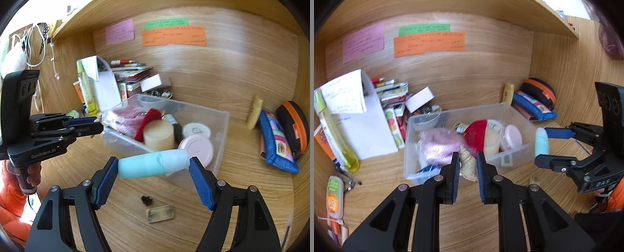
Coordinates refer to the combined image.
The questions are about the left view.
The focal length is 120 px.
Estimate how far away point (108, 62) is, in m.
0.45
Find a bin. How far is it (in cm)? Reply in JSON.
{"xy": [223, 136], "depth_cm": 16.7}
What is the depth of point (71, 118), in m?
0.16
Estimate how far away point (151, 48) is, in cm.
33.2
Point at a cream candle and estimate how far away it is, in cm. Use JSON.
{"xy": [158, 136], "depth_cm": 19.6}
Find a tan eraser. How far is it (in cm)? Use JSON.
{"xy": [160, 213], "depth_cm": 14.5}
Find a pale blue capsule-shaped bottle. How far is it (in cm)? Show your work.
Pixel: (153, 164)
Edges: (153, 152), (156, 176)
Apparent span = √((156 − 153)² + (176 − 152)²) = 24 px
Physical span ≈ 2.3 cm
Distance from the camera = focal length × physical span ÷ apparent span = 120 × 2.3 ÷ 24 = 11.5 cm
